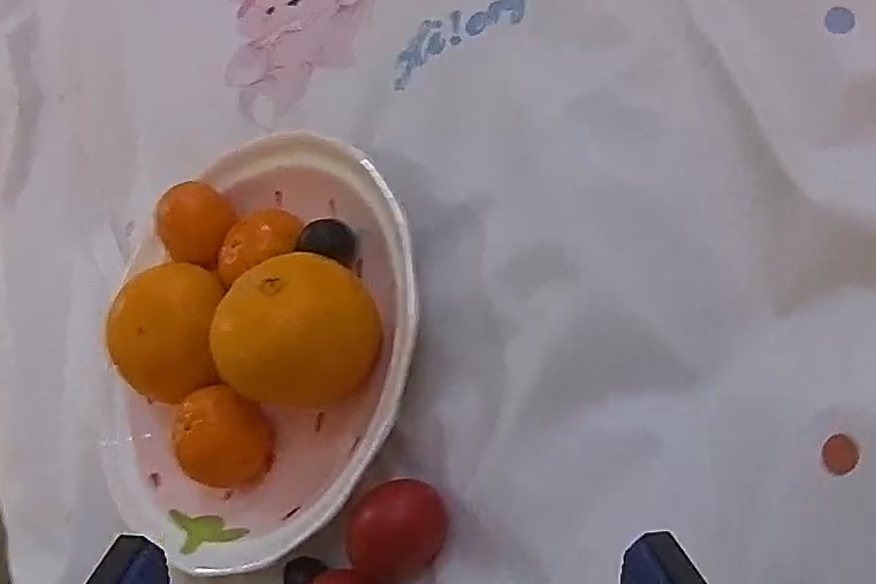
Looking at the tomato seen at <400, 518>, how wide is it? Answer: I'd put it at 3.2 cm.
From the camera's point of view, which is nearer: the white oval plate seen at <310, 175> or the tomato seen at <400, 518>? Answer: The closer one is the tomato.
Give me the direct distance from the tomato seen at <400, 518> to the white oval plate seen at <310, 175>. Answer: Estimated: 15.9 cm.
